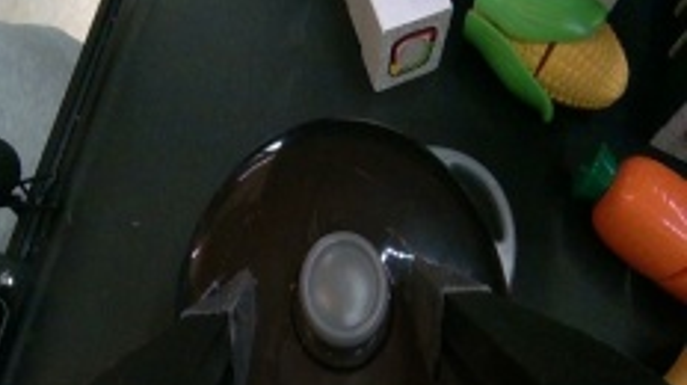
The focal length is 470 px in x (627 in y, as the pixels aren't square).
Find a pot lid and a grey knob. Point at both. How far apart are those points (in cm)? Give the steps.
Pot lid: pixel (342, 318), depth ≈ 16.0 cm
Grey knob: pixel (342, 294), depth ≈ 16.2 cm
Gap in the image plane ≈ 0.6 cm
Depth gap = 16.2 − 16.0 = 0.2 cm
Distance = √(gap in the image plane² + depth gap²) = √(0.6² + 0.2²) = 0.6 cm
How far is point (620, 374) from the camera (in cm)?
7.9
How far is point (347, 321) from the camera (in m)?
0.160
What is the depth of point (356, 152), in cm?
19.8
